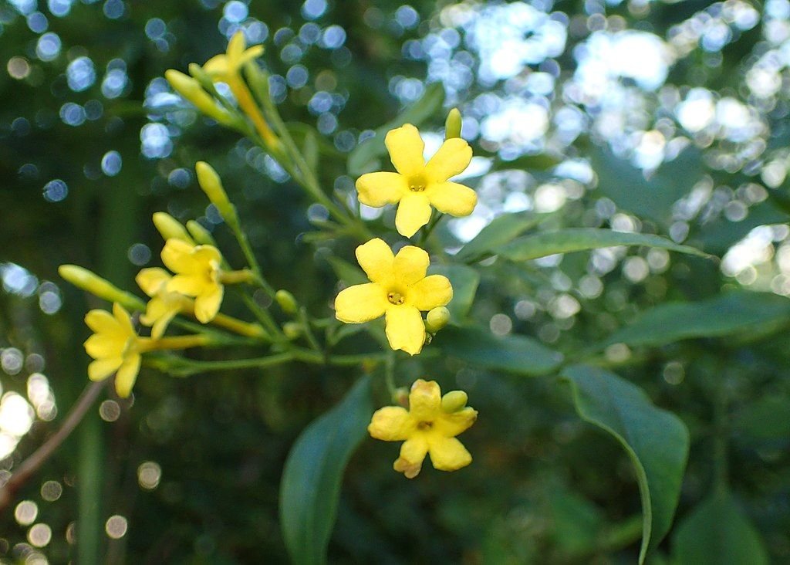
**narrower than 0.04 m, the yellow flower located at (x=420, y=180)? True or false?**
True

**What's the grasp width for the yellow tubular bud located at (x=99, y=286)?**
Close to 0.003 m.

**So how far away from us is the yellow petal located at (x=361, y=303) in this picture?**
0.149 m from the camera.

